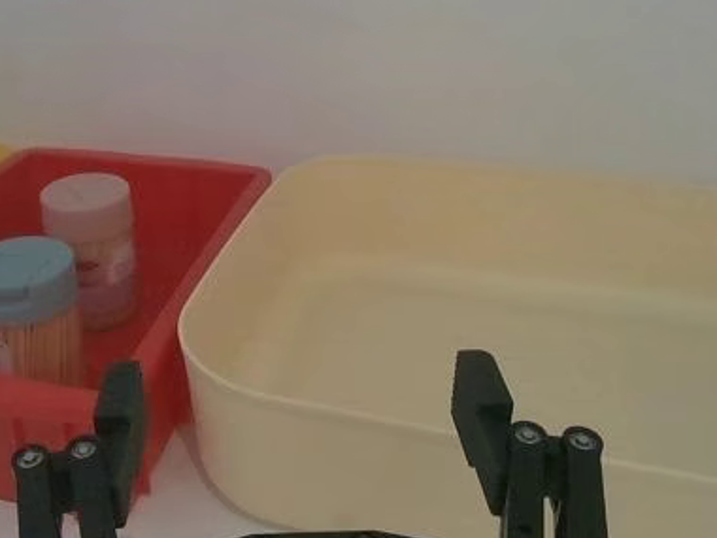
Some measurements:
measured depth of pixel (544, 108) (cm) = 49.2
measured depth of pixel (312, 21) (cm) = 49.3
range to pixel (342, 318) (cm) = 45.4
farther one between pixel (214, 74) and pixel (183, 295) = pixel (214, 74)
